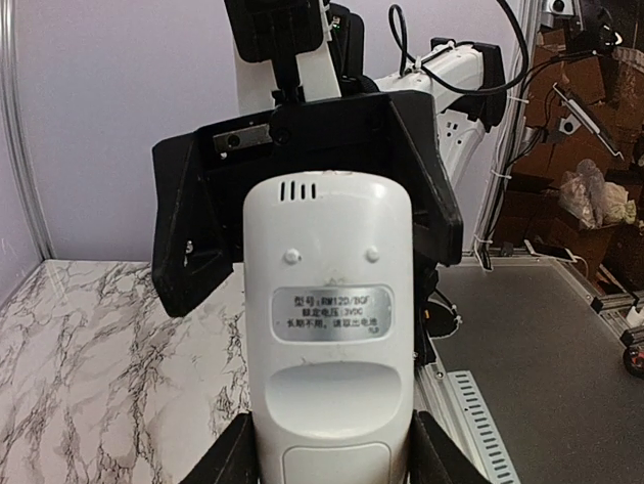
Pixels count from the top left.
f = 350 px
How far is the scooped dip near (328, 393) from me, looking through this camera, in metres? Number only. 0.076
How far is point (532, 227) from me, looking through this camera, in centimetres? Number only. 197.6
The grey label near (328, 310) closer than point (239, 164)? Yes
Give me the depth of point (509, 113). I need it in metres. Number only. 0.576
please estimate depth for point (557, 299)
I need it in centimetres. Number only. 60.2
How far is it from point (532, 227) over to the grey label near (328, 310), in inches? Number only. 92.4
